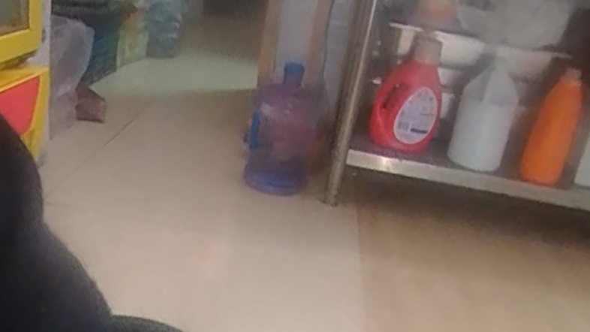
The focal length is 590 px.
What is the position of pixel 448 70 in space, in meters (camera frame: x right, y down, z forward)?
(0.504, -0.312, 1.943)

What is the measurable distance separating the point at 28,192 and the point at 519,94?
4.888 ft

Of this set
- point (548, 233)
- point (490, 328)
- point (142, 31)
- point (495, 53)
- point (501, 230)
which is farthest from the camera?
point (142, 31)

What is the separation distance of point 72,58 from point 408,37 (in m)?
0.993

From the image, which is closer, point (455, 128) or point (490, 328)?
point (490, 328)

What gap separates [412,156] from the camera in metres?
1.760

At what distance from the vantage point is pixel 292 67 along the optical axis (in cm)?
183.1

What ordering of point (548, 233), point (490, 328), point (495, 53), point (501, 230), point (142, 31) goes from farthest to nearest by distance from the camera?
1. point (142, 31)
2. point (548, 233)
3. point (495, 53)
4. point (501, 230)
5. point (490, 328)

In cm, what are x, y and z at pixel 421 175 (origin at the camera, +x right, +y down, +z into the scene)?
(37.3, 2.8, 174.6)

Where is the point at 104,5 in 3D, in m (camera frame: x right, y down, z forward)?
(-0.724, -0.610, 2.254)

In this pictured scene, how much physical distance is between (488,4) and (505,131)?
1.549 ft

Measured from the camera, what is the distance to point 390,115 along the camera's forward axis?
176.6 cm

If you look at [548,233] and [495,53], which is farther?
[548,233]

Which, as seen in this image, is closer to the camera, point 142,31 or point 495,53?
point 495,53

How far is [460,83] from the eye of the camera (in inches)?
72.41

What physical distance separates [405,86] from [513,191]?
433mm

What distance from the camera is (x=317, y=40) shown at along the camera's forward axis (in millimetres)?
1903

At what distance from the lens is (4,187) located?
0.859 feet

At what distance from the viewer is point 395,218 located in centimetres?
177.3

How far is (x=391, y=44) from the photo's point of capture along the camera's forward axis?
6.160 ft

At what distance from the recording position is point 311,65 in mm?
1843

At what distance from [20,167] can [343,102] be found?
1.430 m

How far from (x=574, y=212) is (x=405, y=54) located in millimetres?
730
